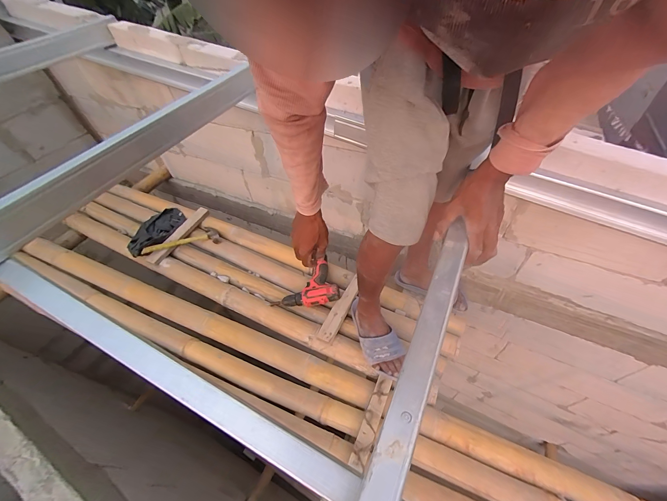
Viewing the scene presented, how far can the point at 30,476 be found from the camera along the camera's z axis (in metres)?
0.771

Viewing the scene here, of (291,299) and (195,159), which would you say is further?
(195,159)

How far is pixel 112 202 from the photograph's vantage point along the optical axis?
1258 mm

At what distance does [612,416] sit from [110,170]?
192.6 cm

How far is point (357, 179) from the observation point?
3.302 feet

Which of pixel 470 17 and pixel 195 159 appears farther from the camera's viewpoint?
pixel 195 159

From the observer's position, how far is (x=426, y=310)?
387mm

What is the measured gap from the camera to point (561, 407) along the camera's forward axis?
1320 millimetres

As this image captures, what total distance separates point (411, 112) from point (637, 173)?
595 mm

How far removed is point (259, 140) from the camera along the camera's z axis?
42.03 inches

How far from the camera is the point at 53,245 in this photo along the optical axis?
108.1 cm

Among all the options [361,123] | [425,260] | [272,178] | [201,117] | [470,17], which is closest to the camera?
[470,17]

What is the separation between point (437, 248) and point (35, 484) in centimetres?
131.5

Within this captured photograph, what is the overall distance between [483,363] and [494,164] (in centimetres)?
126.5

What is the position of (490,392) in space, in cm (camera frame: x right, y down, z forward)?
(84.2, 76.1, 152.8)

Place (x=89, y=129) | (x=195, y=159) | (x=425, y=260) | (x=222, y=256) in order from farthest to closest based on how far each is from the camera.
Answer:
(x=89, y=129)
(x=195, y=159)
(x=222, y=256)
(x=425, y=260)

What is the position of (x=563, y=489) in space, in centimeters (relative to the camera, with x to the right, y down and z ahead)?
(48.7, 50.4, 60.3)

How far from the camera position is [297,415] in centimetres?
75.2

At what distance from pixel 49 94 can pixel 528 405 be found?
2.992 meters

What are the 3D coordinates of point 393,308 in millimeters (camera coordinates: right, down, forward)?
(193, 187, 911)

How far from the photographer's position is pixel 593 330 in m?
0.952

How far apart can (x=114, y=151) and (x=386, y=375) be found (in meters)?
0.813

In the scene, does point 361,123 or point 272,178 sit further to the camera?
point 272,178
